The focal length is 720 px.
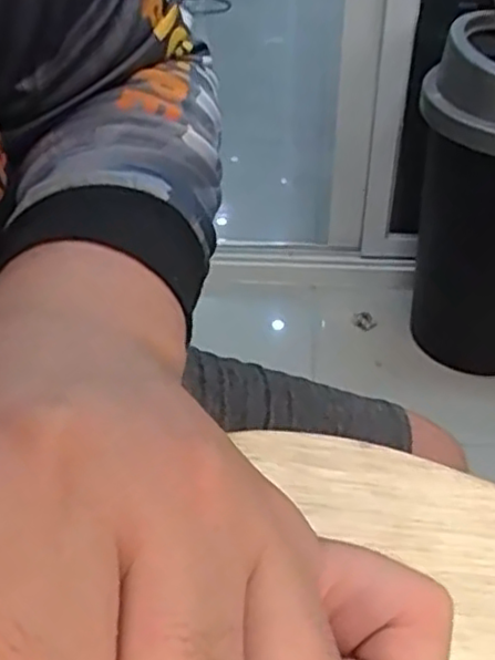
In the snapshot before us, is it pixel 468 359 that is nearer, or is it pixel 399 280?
pixel 468 359

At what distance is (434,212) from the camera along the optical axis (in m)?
1.35

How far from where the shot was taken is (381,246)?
1602 mm

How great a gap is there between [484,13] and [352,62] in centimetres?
27.4

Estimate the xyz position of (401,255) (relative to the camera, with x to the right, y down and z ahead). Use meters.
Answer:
(0.334, -0.157, 1.556)

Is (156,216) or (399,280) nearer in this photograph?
(156,216)

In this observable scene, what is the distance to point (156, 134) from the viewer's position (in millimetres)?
312

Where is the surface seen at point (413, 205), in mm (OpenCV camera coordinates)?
(330, -241, 1431)

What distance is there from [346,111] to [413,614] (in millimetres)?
1488

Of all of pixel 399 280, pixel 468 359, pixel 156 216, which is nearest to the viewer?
pixel 156 216

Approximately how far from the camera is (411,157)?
1.38 meters

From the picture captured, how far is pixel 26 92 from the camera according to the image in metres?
0.31

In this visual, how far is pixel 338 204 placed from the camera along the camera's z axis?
1682 mm

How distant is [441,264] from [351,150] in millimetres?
333

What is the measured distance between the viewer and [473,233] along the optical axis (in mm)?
1267

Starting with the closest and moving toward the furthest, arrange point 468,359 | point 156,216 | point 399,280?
point 156,216 < point 468,359 < point 399,280

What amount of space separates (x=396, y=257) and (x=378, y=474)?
1403 mm

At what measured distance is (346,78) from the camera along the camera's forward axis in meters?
1.48

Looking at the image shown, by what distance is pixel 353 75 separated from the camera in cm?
145.2

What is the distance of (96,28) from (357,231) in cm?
137.6

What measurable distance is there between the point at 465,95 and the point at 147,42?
36.13 inches

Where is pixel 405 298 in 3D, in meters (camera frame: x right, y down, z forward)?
(0.353, -0.067, 1.589)
